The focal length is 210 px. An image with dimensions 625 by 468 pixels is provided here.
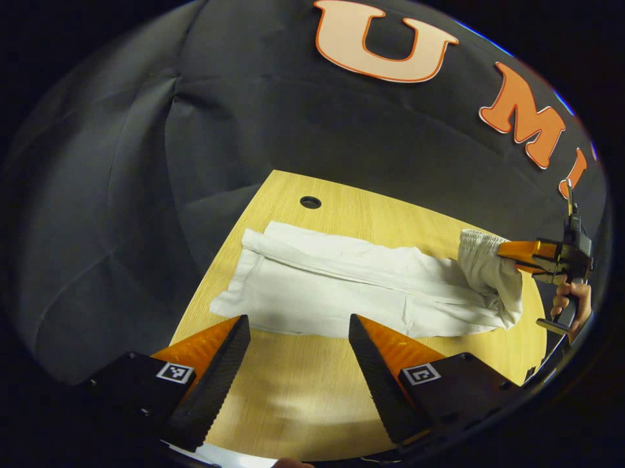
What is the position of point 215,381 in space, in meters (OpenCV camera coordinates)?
(-0.044, 0.080, 0.067)

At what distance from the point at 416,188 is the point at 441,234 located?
0.191 m

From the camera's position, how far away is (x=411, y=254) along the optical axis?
19.14 inches

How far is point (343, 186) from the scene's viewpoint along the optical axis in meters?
0.694

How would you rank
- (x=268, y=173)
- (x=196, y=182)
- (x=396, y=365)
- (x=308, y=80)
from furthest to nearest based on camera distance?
(x=268, y=173), (x=196, y=182), (x=308, y=80), (x=396, y=365)

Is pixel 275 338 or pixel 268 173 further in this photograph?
pixel 268 173

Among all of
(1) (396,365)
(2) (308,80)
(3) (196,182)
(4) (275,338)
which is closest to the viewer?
(1) (396,365)

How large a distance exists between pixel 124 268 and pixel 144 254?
0.084m

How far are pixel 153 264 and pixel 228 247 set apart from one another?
345 millimetres

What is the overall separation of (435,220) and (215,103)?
807 millimetres

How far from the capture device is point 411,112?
0.402m

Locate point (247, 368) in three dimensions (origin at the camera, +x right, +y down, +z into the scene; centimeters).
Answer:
(-9.1, 22.1, 23.1)

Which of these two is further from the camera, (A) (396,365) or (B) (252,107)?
(B) (252,107)

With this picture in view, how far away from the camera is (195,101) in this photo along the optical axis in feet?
1.183

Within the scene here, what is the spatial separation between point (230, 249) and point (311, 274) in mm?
175

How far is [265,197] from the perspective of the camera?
56.9cm

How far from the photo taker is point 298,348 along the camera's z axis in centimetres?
27.4

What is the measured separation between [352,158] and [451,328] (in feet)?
1.887

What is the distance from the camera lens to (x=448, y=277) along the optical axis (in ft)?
1.480

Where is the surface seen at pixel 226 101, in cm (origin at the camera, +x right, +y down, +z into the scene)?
(-21.2, -39.4, 40.0)

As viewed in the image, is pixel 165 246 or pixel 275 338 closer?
pixel 275 338

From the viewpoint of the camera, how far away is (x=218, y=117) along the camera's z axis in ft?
1.414

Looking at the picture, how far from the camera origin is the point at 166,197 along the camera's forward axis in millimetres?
474
